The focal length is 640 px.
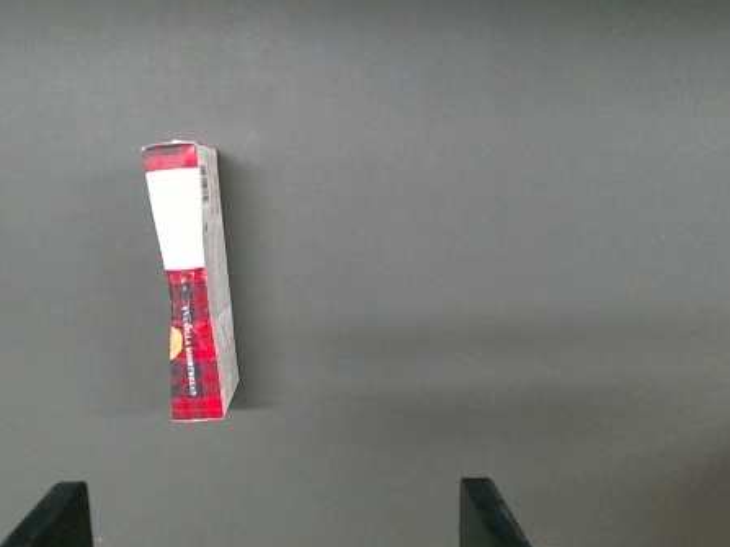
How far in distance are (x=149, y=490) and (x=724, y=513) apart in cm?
52.7

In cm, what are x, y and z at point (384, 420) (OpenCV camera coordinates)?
(1.7, 13.0, 56.2)

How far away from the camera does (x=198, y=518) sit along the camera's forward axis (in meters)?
0.564

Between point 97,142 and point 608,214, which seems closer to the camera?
point 97,142

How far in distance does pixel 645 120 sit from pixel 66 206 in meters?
0.479

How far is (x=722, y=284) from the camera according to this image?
0.561 metres

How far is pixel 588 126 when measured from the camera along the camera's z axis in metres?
0.528

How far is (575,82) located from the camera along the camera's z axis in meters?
0.522

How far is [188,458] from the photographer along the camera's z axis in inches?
21.75

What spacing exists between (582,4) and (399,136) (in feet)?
0.571

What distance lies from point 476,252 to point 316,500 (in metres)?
0.264

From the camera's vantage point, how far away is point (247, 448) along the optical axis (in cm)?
55.5

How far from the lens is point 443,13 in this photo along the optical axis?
50.5 cm

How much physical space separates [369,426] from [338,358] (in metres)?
0.070

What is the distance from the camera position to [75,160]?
1.645ft

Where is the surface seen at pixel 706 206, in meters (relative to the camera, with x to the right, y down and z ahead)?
(0.283, -0.055, 0.548)

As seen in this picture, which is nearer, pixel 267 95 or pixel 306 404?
pixel 267 95

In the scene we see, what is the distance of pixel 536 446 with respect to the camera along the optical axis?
0.576 metres

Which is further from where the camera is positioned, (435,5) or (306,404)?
(306,404)

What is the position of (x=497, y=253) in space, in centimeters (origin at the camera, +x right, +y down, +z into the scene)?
(11.0, -1.6, 54.1)

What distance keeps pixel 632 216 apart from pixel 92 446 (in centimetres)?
50.6
